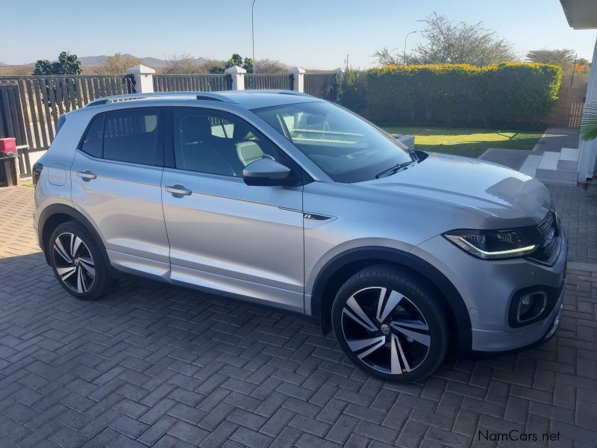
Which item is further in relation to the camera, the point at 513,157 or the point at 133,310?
the point at 513,157

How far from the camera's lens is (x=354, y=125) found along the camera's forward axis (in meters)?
4.45

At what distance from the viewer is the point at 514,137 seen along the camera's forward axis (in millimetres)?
16859

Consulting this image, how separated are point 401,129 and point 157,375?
18336 mm

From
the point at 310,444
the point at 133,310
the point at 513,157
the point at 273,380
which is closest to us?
the point at 310,444

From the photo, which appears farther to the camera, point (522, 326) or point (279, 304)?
point (279, 304)

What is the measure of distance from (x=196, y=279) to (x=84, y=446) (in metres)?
1.44

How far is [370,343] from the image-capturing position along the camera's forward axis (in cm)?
328

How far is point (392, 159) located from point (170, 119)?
1823 millimetres

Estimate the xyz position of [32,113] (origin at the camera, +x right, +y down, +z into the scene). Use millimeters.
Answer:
(-5659, -2341, 10617)

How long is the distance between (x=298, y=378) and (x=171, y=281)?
138cm

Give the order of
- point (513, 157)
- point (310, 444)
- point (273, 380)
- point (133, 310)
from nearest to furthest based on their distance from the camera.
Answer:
point (310, 444)
point (273, 380)
point (133, 310)
point (513, 157)

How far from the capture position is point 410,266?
9.84 ft

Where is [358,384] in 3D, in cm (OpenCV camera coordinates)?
(40, 107, 333)

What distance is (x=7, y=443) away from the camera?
2898mm

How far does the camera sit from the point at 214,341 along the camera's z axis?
13.0ft

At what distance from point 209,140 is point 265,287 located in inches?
48.7

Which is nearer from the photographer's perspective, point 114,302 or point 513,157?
point 114,302

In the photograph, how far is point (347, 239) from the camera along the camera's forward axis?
10.4 feet

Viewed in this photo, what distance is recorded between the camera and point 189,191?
3775 millimetres

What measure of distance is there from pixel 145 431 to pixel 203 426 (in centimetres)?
34

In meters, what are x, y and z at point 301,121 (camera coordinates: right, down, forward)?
(0.03, -0.85, 4.11)

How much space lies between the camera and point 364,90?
896 inches
